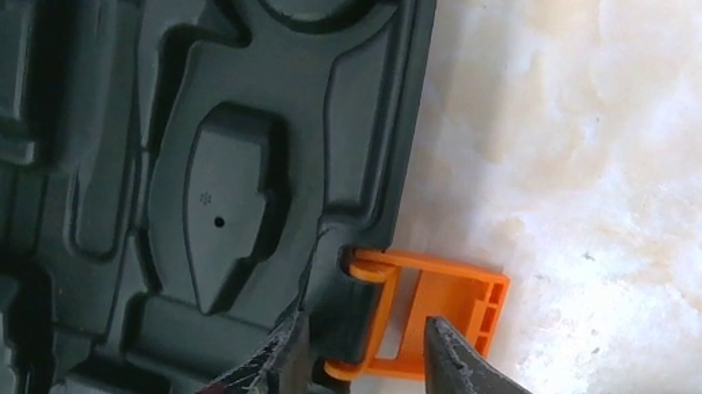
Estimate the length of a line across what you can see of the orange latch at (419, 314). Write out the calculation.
Real size ≈ 3.7 cm
Edges: (405, 378), (433, 258)
Size in pixels = √((433 - 405)² + (378 - 258)²) = 123 px
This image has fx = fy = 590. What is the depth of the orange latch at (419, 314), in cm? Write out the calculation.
Distance from the camera = focal length × real size / size in pixels = 590 × 3.7 / 123 = 17.7 cm
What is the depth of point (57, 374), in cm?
18.3
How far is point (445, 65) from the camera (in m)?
0.171
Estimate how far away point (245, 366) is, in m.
0.108
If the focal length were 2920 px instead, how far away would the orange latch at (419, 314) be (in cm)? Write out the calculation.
Distance from the camera = focal length × real size / size in pixels = 2920 × 3.7 / 123 = 87.8 cm
